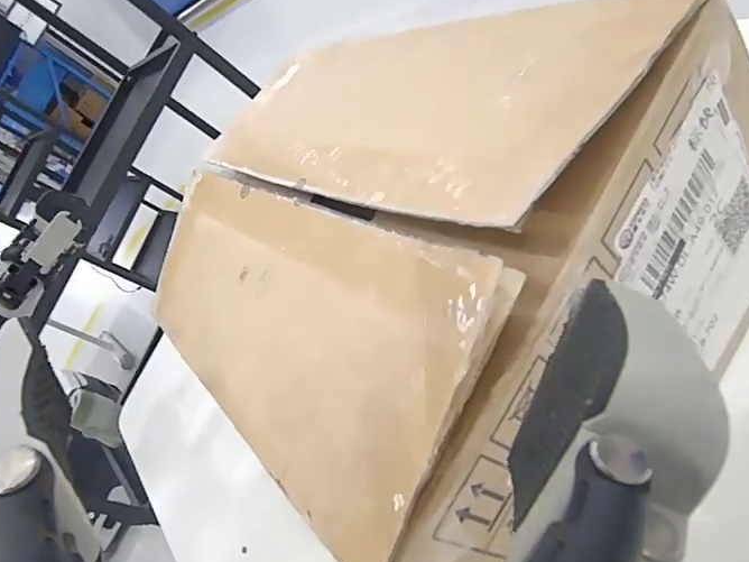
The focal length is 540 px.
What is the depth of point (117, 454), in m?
1.103
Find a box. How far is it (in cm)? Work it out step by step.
Pixel: (389, 240)
Edge pixels: (260, 458), (724, 0)
Size in the image = √((724 − 260)² + (458 − 0)²) = 652 px
Actual size ≈ 26.1 cm
Distance = focal length × actual size ÷ size in the image = 540 × 26.1 ÷ 652 = 21.6 cm
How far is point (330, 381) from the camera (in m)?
0.235
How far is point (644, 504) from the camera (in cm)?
7.0
